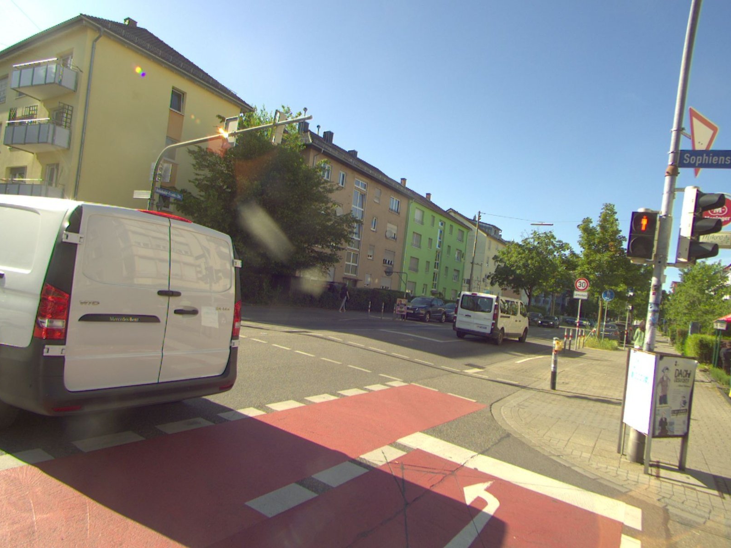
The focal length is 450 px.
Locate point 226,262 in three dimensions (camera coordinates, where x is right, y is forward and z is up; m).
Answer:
(-1.26, 4.12, 0.10)

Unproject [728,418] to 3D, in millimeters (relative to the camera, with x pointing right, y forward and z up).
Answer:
(6633, 8158, -2544)

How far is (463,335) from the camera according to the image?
18943mm

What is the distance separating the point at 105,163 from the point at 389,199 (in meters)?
28.7

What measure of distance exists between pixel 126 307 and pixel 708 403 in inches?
440

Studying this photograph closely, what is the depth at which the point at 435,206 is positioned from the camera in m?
63.7

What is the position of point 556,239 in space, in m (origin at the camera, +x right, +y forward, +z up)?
(21.81, 51.53, 3.80)

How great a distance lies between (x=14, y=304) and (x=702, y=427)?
30.7 feet

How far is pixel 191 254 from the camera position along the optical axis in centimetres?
379

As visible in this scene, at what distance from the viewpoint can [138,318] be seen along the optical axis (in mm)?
3343

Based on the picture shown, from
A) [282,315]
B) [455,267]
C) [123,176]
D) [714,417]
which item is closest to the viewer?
[714,417]

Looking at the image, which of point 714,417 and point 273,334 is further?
point 273,334

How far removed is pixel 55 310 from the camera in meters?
3.05

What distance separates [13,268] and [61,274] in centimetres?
78

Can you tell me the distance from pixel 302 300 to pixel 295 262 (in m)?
3.52

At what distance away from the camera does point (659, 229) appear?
5465 mm

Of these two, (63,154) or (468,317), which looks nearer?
(468,317)

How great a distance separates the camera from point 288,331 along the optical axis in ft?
45.1

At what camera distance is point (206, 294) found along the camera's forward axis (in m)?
3.87

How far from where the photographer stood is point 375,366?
30.6ft

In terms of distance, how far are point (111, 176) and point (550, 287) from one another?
49.0 m

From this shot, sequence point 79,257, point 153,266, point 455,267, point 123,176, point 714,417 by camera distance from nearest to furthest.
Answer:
point 79,257 < point 153,266 < point 714,417 < point 123,176 < point 455,267

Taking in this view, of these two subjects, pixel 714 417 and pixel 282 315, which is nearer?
pixel 714 417
